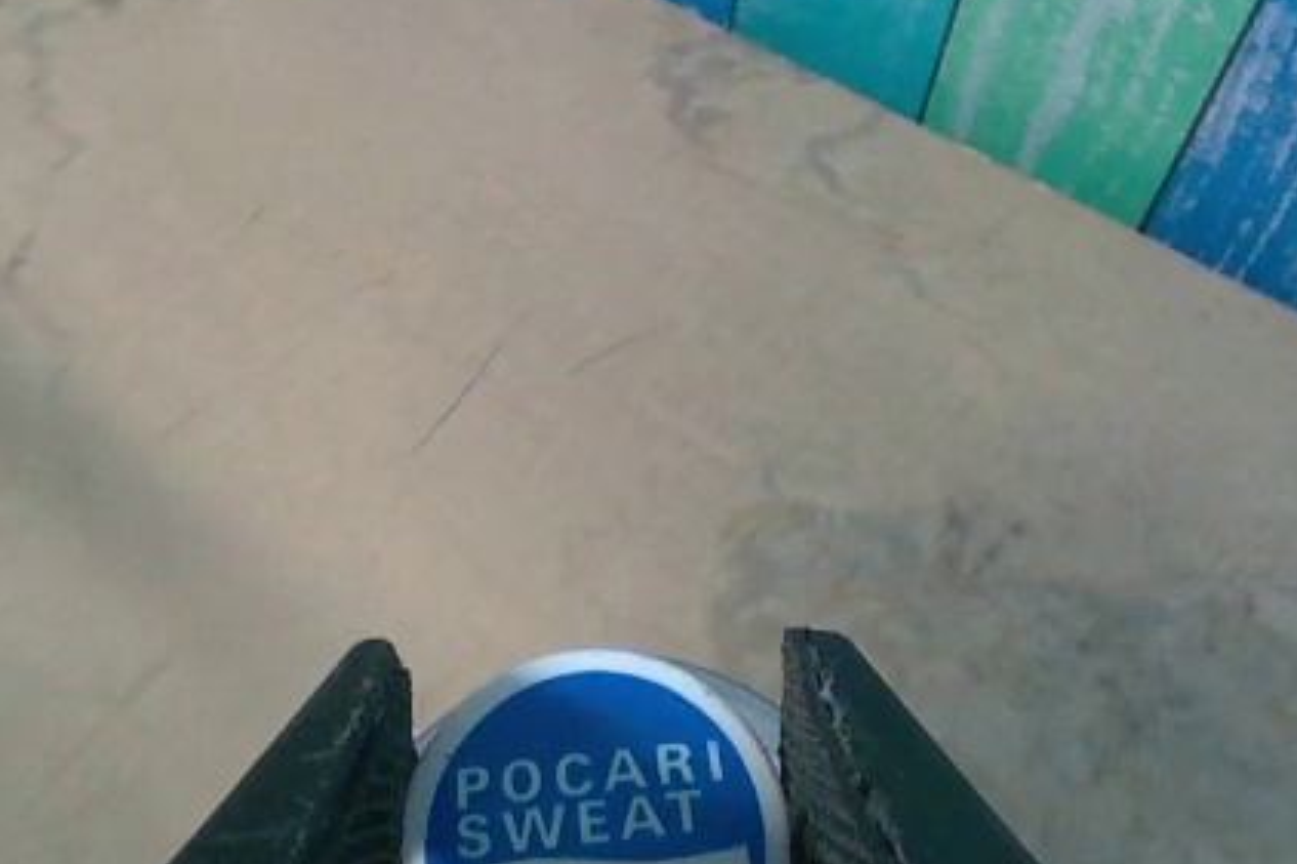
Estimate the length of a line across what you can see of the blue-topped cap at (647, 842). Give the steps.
Physical size ≈ 2.8 cm
Edge pixels: (407, 842), (788, 842)
Size in the image = 788 - 407 = 381 px
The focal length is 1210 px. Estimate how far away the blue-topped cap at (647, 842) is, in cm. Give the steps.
Distance from the camera = focal length * physical size / size in the image = 1210 * 2.8 / 381 = 8.9 cm
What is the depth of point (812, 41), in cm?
50.6
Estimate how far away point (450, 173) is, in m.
0.449
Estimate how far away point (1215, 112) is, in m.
0.409
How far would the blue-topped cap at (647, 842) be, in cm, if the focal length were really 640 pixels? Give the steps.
Distance from the camera = focal length * physical size / size in the image = 640 * 2.8 / 381 = 4.7 cm
